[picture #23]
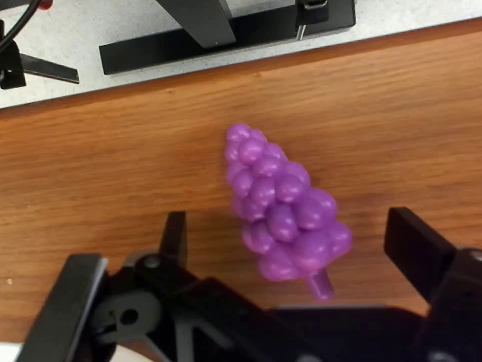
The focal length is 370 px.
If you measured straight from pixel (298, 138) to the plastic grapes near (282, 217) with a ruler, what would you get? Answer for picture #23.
1.6 inches
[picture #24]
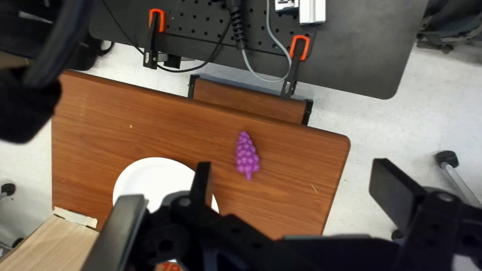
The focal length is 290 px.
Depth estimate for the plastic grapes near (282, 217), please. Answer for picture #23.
5.8 inches
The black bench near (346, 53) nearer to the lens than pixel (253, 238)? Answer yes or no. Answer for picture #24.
no
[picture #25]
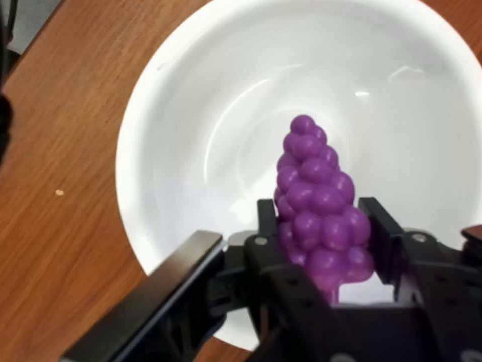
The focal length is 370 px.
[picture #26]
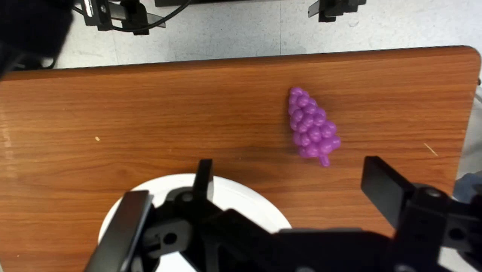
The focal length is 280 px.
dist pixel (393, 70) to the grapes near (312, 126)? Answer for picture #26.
4.0 inches
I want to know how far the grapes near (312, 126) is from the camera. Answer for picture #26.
9.8 inches
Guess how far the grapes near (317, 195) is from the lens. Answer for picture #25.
5.9 inches
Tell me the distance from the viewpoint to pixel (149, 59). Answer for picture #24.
21.2 inches
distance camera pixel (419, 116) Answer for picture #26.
11.0 inches
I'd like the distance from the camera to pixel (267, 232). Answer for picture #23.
6.0 inches
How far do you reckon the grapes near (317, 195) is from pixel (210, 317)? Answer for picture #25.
2.5 inches
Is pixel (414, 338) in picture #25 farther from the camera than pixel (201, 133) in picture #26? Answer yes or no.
no
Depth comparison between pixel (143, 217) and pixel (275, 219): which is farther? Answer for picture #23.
pixel (143, 217)
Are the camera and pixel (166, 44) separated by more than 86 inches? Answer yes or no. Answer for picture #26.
no
